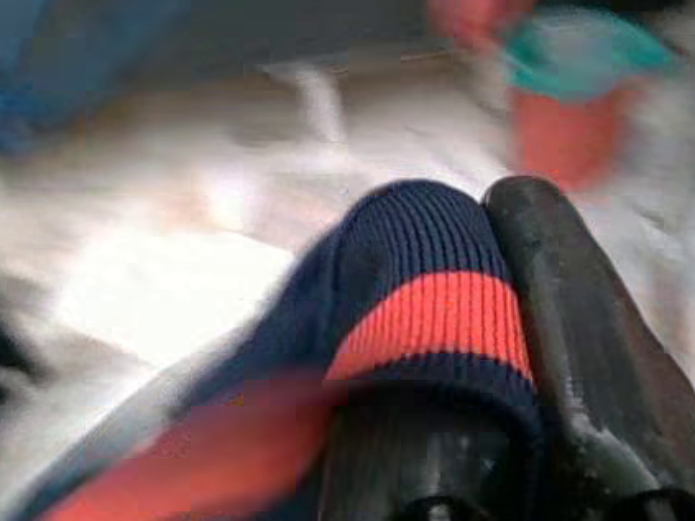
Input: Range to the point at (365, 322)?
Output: about 6 centimetres
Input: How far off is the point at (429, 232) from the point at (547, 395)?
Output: about 2 centimetres
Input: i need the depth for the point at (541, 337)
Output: about 6 centimetres
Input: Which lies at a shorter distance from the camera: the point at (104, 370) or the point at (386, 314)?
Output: the point at (386, 314)
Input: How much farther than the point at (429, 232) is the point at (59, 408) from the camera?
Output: about 97 centimetres
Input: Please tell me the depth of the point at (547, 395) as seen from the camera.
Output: about 6 centimetres
